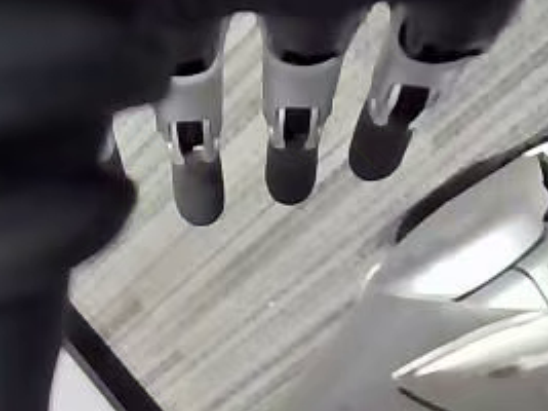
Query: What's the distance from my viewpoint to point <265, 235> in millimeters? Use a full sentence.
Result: Point <265, 235> is at a depth of 625 millimeters.
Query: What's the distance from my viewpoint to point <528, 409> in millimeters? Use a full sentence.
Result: Point <528, 409> is at a depth of 124 millimeters.
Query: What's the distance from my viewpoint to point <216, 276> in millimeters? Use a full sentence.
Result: Point <216, 276> is at a depth of 640 millimeters.
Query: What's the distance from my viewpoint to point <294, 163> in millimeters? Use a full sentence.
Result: Point <294, 163> is at a depth of 187 millimeters.
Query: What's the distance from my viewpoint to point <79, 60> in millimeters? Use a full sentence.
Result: Point <79, 60> is at a depth of 52 millimeters.
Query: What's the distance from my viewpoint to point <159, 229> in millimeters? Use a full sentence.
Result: Point <159, 229> is at a depth of 653 millimeters.
